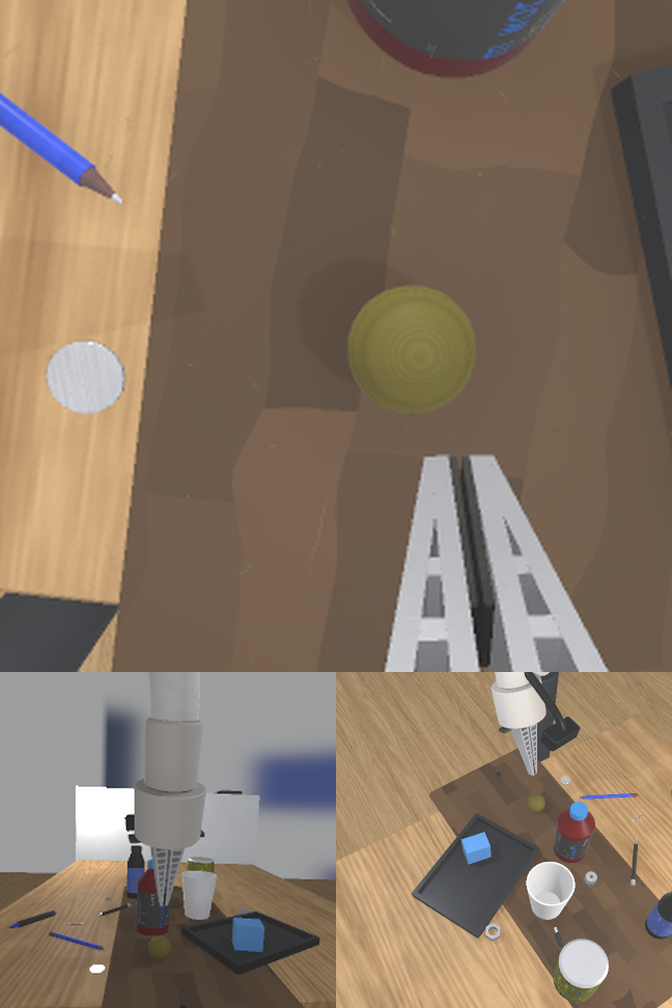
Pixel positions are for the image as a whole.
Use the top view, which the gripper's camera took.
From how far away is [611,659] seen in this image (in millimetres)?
210

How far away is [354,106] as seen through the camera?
0.198 meters

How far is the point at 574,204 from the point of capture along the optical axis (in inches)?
7.88

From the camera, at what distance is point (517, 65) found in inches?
7.78

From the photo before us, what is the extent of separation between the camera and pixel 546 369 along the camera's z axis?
203 millimetres

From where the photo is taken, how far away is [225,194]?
0.656ft

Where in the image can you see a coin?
(84, 376)

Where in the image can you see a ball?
[412,350]
